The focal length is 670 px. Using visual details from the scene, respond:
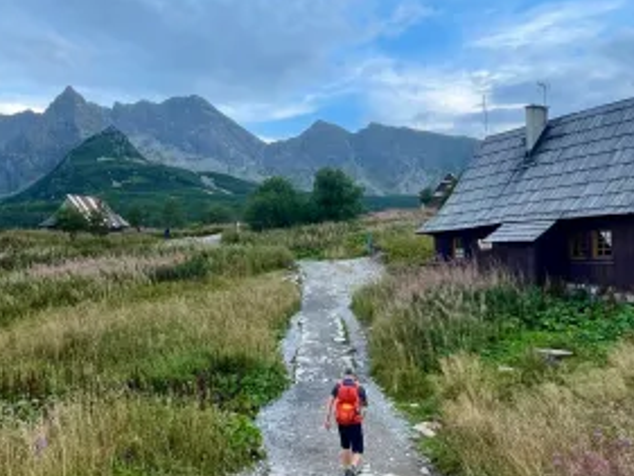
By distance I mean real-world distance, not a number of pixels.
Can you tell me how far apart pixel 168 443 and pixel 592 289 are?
19903mm

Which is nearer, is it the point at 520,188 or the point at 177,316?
the point at 177,316

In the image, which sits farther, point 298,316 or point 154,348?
point 298,316

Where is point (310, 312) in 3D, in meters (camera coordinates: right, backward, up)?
(-0.40, -21.76, -2.36)

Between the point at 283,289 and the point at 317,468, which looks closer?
the point at 317,468

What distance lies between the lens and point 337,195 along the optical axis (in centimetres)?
6699

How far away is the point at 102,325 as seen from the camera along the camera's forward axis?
48.6 ft

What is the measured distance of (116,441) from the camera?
769 centimetres

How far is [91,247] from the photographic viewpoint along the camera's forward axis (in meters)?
38.5

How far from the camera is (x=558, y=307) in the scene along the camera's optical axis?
20389 millimetres

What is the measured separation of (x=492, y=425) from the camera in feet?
27.6

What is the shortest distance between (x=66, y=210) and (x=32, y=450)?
170ft

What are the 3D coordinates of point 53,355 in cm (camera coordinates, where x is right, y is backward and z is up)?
(-531, -1284, -235)

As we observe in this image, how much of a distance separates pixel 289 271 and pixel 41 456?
25319 millimetres

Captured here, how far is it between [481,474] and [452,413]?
6.42 feet

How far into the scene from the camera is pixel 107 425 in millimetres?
7668

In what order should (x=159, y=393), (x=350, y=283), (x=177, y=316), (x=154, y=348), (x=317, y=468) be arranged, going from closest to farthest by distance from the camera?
(x=317, y=468) → (x=159, y=393) → (x=154, y=348) → (x=177, y=316) → (x=350, y=283)

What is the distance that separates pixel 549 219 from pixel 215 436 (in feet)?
66.2

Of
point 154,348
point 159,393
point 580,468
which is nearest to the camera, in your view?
point 580,468

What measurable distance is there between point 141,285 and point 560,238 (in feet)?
51.4

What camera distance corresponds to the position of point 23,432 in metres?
6.36

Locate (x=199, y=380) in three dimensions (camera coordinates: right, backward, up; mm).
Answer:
(-2130, -11699, -2484)

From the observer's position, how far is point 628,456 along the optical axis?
240 inches
